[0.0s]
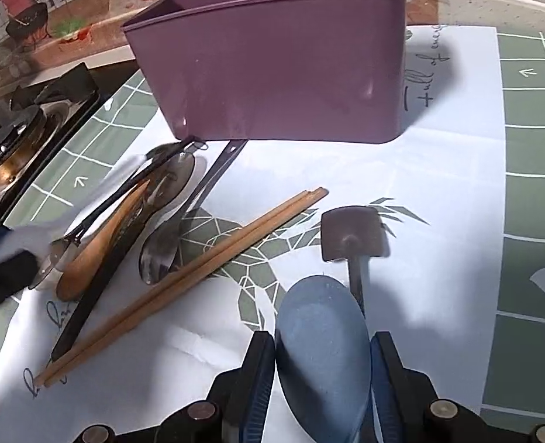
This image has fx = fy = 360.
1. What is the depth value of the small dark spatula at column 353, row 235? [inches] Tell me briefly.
About 7.5 inches.
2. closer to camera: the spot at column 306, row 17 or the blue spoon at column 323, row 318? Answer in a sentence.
It looks like the blue spoon at column 323, row 318 is nearer.
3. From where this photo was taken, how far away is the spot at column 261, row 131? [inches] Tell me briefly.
9.9 inches, roughly.
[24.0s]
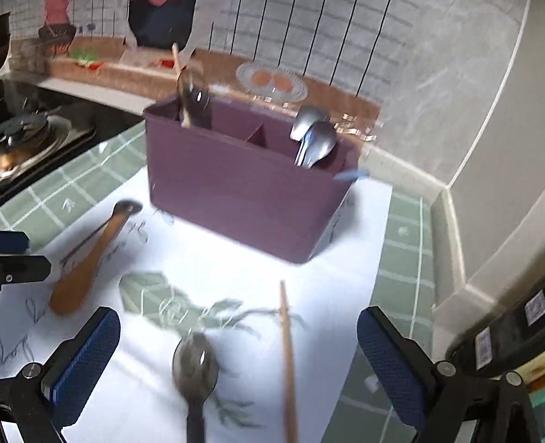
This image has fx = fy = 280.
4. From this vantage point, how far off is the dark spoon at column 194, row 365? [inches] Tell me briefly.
7.2 inches, roughly.
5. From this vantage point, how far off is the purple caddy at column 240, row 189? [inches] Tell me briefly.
Roughly 9.2 inches from the viewpoint.
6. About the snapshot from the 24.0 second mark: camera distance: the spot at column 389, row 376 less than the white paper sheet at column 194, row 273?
yes
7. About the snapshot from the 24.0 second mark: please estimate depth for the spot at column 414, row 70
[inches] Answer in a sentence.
It's roughly 12.1 inches from the lens.
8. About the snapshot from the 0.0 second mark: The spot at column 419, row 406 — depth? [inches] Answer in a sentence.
That's 2.8 inches.
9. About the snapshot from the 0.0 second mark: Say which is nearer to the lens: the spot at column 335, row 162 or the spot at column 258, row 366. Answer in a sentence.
It looks like the spot at column 258, row 366 is nearer.
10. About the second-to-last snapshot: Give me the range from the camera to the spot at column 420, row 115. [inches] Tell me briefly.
9.4 inches from the camera.
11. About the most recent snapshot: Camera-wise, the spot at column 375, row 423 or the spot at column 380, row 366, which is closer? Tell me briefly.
The spot at column 380, row 366.
